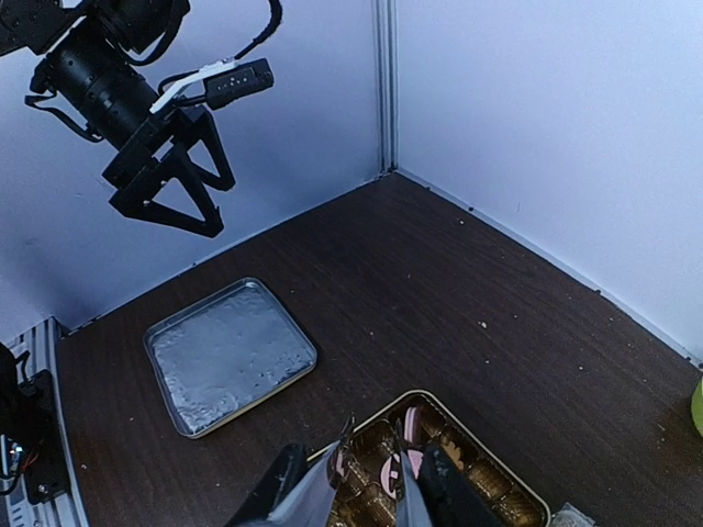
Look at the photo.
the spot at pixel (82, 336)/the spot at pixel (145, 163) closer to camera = spot at pixel (145, 163)
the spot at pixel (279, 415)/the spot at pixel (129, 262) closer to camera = spot at pixel (279, 415)
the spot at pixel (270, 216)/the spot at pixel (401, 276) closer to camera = spot at pixel (401, 276)
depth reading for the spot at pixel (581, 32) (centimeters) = 34.7
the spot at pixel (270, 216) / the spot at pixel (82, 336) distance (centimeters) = 39.3
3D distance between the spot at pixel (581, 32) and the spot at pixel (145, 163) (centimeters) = 49.6
